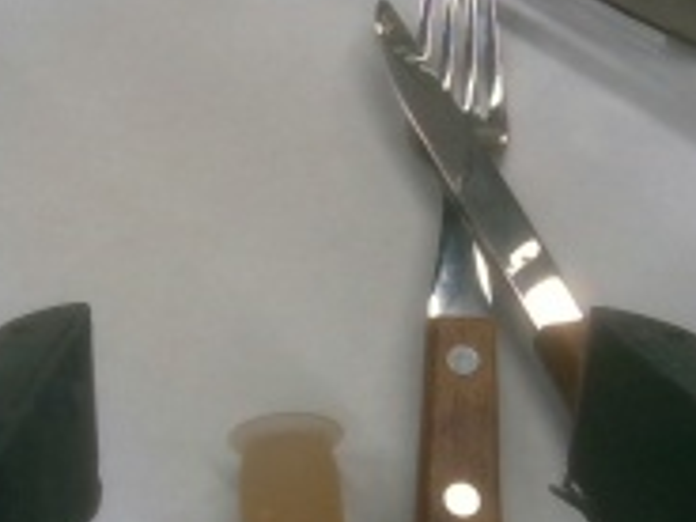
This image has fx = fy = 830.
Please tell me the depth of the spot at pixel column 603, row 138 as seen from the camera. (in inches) approximately 8.2 in
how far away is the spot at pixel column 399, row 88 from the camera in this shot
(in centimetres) approximately 20.5 cm
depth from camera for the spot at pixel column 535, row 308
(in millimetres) approximately 168 mm
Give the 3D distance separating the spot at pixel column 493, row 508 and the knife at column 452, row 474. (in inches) approximately 0.3 in
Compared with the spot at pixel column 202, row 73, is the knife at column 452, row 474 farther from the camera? no
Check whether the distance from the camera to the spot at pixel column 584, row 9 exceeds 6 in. yes
